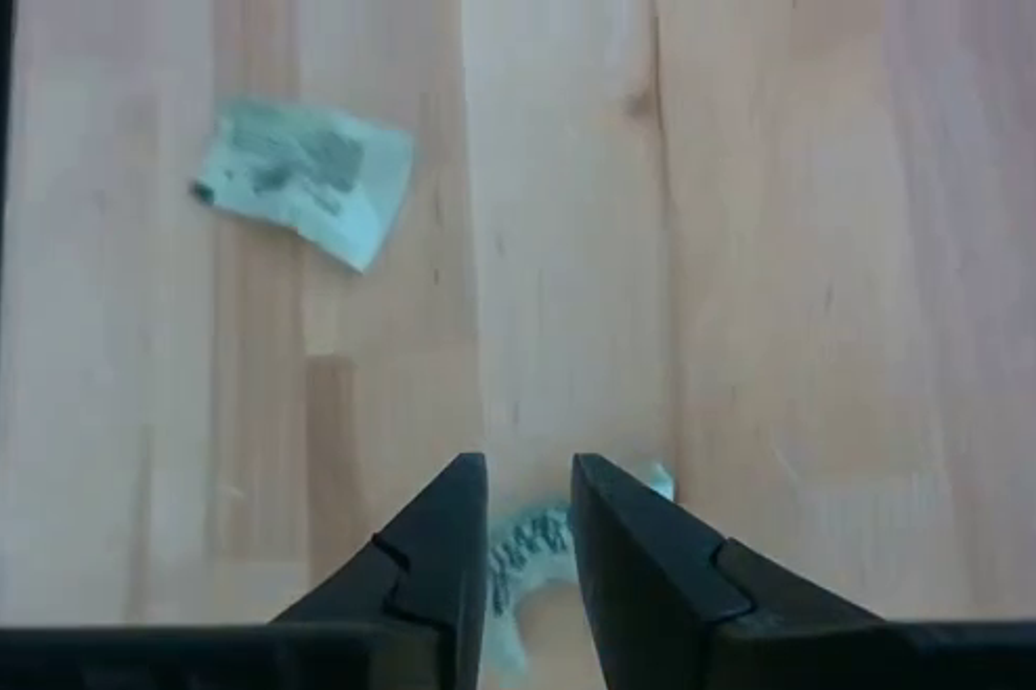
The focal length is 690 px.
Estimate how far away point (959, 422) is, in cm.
12.5
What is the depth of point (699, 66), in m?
0.147
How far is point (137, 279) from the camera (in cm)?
17.9
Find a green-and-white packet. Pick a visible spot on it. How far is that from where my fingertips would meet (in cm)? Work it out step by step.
Where the fingertips would meet: pixel (544, 489), depth ≈ 10.9 cm
Green-and-white packet: pixel (307, 168), depth ≈ 16.4 cm
Ahead = object depth − fingertip depth = 16.4 − 10.9 = 5.5 cm
Right of the fingertips ≈ -5.1 cm
Down from the fingertips ≈ -6.7 cm
Distance = √(ahead² + right² + down²) = √(5.5² + (-5.1)² + (-6.7)²) = 10.1 cm
